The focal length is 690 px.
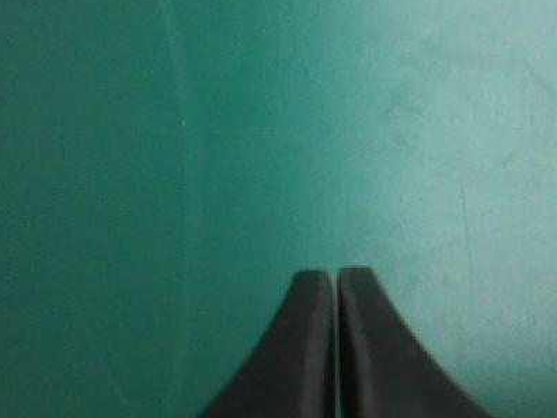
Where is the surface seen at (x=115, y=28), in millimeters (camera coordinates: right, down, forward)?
(-100, -111, 427)

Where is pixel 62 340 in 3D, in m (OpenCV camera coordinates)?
(-0.113, 0.068, 0.386)

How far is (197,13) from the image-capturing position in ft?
1.39

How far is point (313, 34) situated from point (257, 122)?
0.214 ft

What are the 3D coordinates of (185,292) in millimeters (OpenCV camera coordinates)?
(-49, 44, 384)

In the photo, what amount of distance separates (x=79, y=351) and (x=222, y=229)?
0.315 feet

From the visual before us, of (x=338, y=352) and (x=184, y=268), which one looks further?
(x=184, y=268)

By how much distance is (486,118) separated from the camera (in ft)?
1.26

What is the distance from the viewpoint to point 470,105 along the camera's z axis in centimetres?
38.7

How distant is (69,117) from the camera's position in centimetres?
41.6

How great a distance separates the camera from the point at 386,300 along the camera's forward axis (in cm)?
10.4

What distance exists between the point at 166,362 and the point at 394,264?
5.11 inches

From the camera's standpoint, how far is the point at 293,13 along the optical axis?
415mm

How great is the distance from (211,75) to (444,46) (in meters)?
0.14

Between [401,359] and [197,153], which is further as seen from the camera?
[197,153]

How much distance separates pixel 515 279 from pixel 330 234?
101 millimetres

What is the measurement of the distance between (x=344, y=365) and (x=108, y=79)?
351 millimetres

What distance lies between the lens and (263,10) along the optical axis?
417 millimetres

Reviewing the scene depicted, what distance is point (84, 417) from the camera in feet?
1.23

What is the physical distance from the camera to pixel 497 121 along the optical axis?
38.3cm
